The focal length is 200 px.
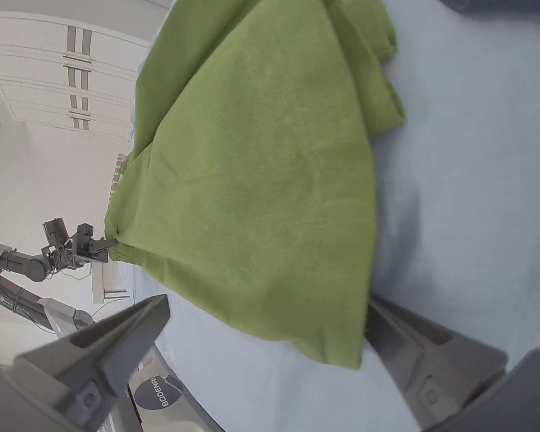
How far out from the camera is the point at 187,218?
0.128m

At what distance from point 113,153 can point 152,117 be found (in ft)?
8.539

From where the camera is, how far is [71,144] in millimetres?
1618

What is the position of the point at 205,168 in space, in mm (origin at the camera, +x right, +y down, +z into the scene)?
(-37, -27, 108)

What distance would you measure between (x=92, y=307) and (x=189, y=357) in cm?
349.3

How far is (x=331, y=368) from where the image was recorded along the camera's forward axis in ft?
0.261

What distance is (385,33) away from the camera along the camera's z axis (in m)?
0.060

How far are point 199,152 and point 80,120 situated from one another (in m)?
2.590

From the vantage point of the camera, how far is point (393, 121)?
0.205 ft

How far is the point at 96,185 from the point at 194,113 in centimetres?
284.9

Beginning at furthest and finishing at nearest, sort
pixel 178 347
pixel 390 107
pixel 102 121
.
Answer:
pixel 102 121, pixel 178 347, pixel 390 107

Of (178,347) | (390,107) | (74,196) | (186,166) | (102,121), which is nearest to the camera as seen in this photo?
(390,107)

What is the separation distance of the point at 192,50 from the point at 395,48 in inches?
8.35

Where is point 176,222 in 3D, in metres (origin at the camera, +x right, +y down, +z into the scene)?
(-0.069, 0.005, 0.139)

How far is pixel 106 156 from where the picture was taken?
194.8cm

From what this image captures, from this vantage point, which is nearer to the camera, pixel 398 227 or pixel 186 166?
pixel 398 227

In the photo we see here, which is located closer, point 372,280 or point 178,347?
point 372,280

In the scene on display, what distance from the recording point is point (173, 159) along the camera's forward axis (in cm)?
12.9

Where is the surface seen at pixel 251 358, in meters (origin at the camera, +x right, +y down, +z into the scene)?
(-0.011, 0.096, 0.120)

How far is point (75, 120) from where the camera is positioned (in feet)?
4.617

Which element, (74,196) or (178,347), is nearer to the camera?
(178,347)

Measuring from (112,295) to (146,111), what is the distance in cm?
350.4

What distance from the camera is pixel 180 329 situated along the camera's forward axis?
0.211 meters
